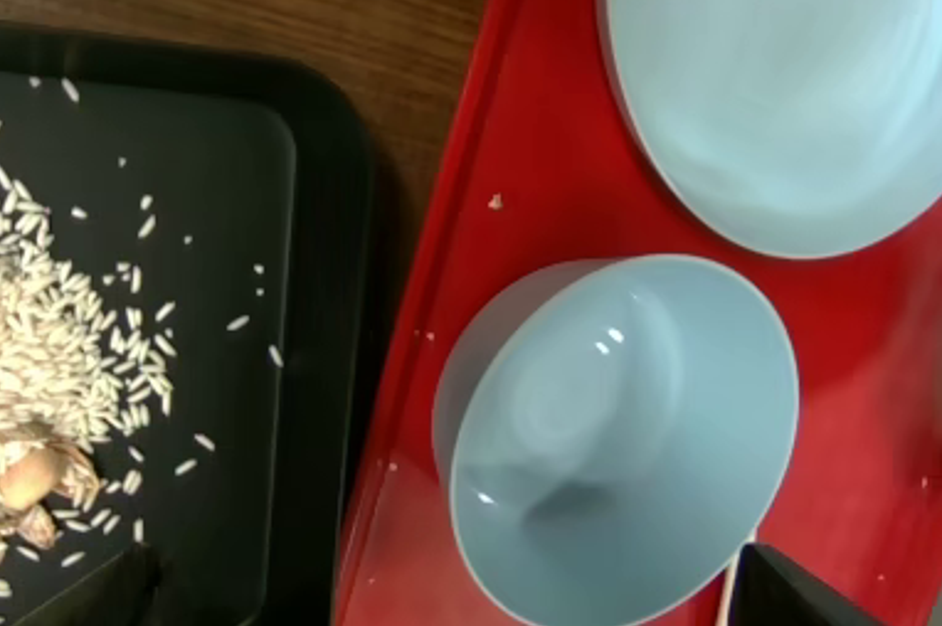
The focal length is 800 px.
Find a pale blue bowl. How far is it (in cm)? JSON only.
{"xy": [615, 437], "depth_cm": 28.2}
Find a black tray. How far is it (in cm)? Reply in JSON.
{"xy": [237, 131], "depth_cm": 21.2}
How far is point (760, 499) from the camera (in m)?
0.26
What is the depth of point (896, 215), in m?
0.30
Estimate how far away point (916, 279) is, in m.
0.33
